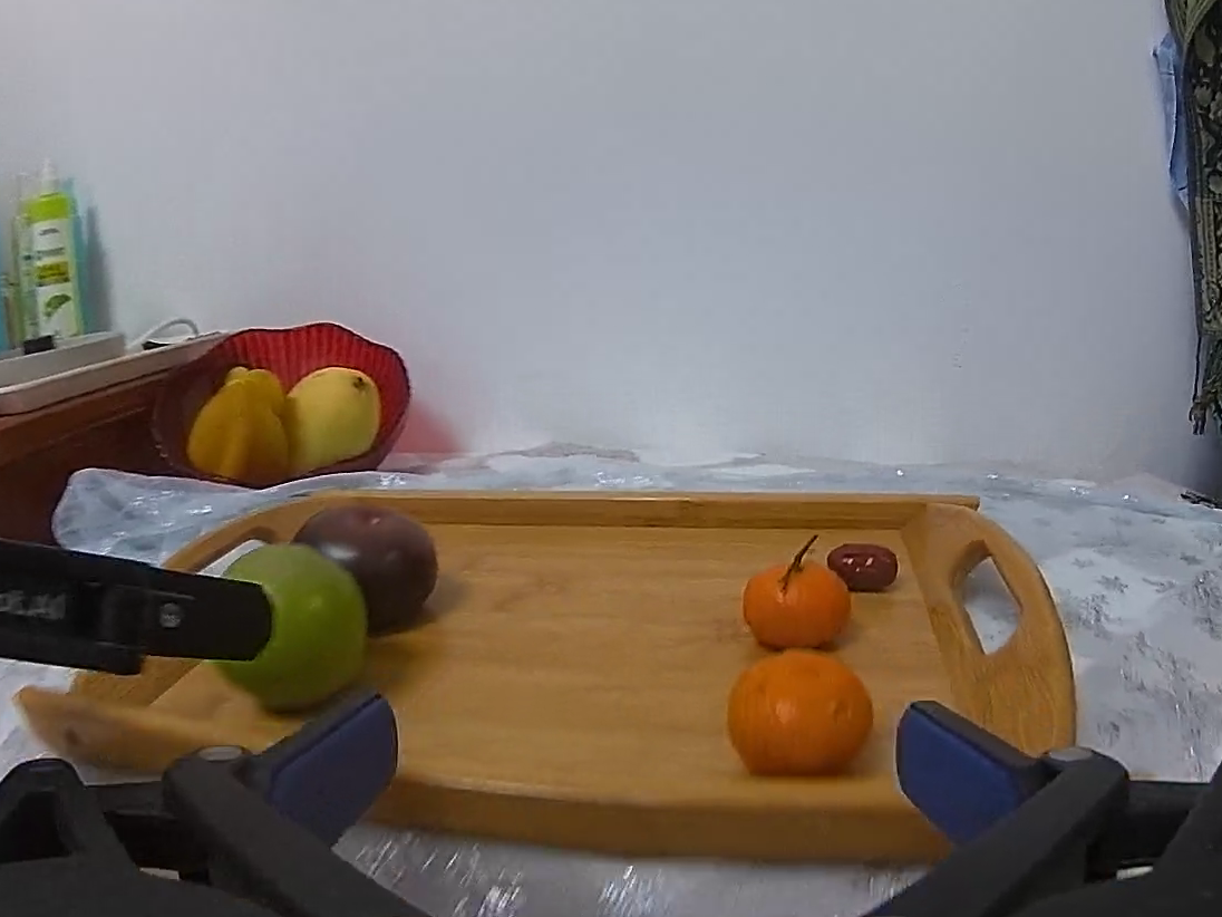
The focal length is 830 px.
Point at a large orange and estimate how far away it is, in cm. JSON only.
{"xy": [798, 708], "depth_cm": 21.8}
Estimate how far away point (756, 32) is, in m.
0.626
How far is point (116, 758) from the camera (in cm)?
23.7
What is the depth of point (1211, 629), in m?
0.314
